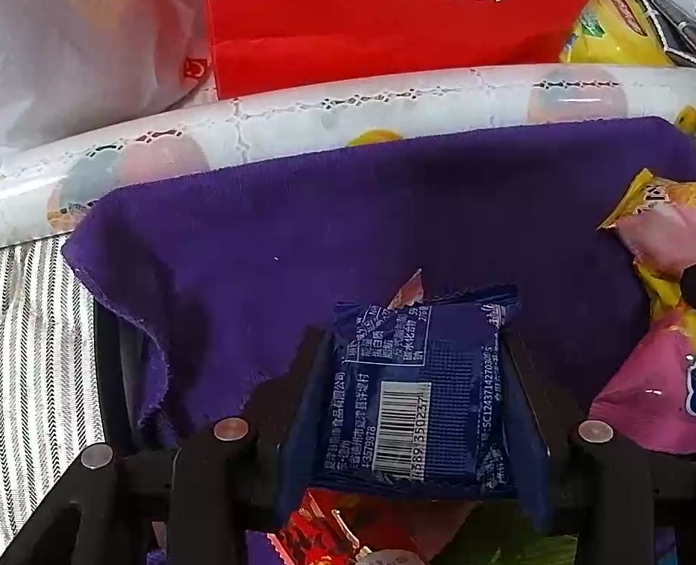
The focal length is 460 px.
<question>Tell me how far into the scene the blue snack packet at (424, 390) sits, measured from the camera. In inches, please. Reply in plain English.</question>
<answer>4.2 in.</answer>
<question>Say which is more distant from the camera: the spot at pixel (532, 502) or the spot at pixel (351, 297). Reply in plain English.</question>
<answer>The spot at pixel (351, 297) is deeper.</answer>
<question>Is the spot at pixel (435, 541) or the purple cloth at (405, 212) the nearer one? Reply in plain English.</question>
<answer>That would be the spot at pixel (435, 541).</answer>
<question>In terms of distance to the camera, which is greater: the spot at pixel (641, 142) or the spot at pixel (94, 174)? Reply in plain English.</question>
<answer>The spot at pixel (641, 142) sits farther back.</answer>
